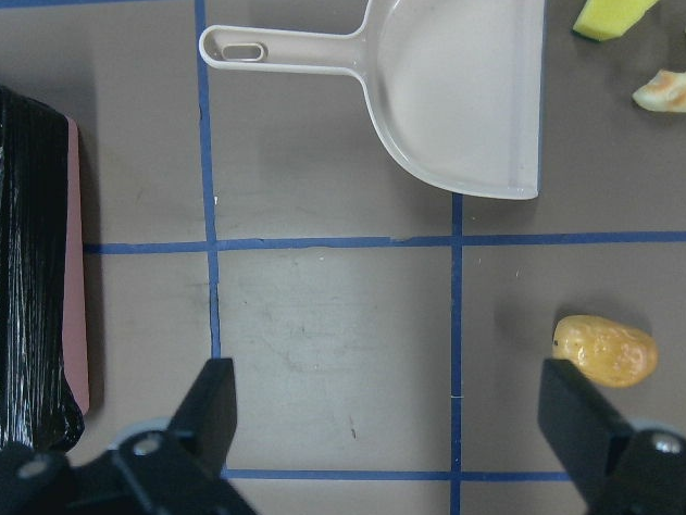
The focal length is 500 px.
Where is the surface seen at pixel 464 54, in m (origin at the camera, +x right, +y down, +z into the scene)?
(0.115, -0.191, 0.472)

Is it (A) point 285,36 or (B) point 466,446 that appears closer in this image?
(A) point 285,36

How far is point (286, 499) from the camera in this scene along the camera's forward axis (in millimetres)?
496

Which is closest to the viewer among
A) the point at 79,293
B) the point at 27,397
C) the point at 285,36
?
the point at 285,36

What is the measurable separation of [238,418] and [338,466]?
0.109m

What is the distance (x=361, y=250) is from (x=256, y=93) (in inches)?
7.21

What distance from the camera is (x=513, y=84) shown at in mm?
470

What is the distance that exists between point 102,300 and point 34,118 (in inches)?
7.02

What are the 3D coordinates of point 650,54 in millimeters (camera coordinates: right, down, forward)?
(291, -192, 471)

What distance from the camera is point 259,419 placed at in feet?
1.624

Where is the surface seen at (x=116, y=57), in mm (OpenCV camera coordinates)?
(-221, -197, 493)

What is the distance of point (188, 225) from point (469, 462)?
1.176ft

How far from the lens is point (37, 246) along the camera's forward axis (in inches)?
17.85

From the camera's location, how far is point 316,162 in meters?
0.488

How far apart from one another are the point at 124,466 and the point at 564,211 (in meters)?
0.465

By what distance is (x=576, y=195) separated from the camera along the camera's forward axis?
18.74 inches

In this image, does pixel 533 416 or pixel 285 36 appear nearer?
pixel 285 36

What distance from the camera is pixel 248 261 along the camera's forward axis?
1.614 ft

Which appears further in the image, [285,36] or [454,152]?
[454,152]

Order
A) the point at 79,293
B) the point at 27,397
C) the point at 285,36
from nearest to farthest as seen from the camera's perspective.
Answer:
1. the point at 285,36
2. the point at 27,397
3. the point at 79,293

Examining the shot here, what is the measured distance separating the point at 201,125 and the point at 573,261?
382 mm

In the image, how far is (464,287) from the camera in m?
0.484

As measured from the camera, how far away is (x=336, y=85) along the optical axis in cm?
48.6
